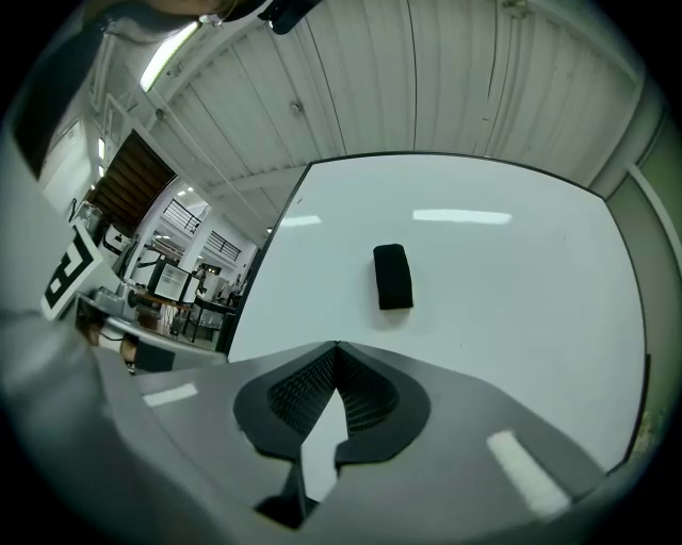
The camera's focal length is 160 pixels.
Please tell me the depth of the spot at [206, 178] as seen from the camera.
It's 204 cm away.

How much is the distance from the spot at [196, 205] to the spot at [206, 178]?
Around 145 cm, point to point.

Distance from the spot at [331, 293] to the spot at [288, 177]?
Close to 190 cm.

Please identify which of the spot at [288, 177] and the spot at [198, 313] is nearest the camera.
The spot at [288, 177], I think.

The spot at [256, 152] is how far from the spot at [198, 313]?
Roughly 262 cm in a straight line.

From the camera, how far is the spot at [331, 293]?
It's about 28 cm away.

